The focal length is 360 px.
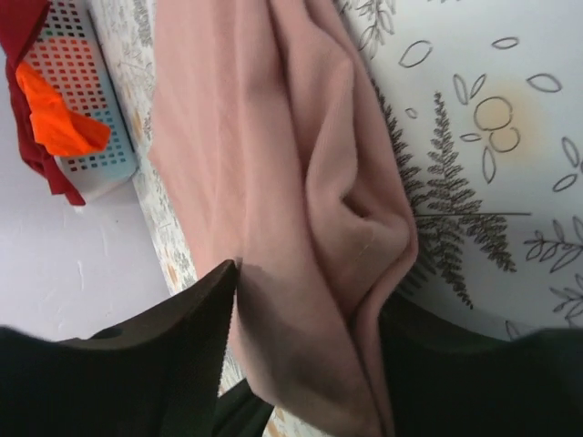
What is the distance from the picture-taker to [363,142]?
107 millimetres

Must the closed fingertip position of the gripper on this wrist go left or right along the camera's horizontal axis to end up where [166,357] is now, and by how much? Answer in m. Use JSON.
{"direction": "left", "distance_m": 0.024}

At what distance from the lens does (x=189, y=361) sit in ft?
0.281

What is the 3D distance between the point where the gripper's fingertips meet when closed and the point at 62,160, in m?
0.473

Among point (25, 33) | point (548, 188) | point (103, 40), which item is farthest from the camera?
point (103, 40)

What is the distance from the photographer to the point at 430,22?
0.289 feet

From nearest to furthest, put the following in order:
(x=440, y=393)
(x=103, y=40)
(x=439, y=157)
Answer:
(x=440, y=393) → (x=439, y=157) → (x=103, y=40)

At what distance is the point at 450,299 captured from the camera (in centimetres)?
10.9

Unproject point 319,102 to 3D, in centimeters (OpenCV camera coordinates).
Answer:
(0.8, -3.7, 10.9)

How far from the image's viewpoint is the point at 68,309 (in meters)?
0.697

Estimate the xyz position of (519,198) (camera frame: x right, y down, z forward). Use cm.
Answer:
(5.3, -0.6, 8.3)

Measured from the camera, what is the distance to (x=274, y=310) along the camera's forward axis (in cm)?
11.9

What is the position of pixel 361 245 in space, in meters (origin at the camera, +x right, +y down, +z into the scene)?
(0.020, 0.006, 0.102)

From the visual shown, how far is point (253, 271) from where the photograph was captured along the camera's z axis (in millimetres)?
125

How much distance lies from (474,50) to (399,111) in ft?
0.087

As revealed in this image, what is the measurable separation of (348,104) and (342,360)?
76 mm

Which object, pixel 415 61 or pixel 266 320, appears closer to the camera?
pixel 415 61

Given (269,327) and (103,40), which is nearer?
(269,327)

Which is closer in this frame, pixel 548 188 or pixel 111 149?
pixel 548 188

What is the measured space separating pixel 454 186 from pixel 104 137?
20.44 inches

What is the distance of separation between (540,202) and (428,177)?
3.0 cm

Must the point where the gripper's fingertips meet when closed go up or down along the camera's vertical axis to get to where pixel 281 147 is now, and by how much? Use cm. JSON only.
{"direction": "up", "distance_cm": 4.3}

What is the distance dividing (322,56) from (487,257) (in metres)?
0.073

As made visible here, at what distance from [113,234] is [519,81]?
0.782m

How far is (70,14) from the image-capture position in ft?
1.671

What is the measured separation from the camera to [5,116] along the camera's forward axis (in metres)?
0.651

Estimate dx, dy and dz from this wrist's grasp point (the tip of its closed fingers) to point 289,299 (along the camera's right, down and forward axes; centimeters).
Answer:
(0.1, 0.5, -3.6)
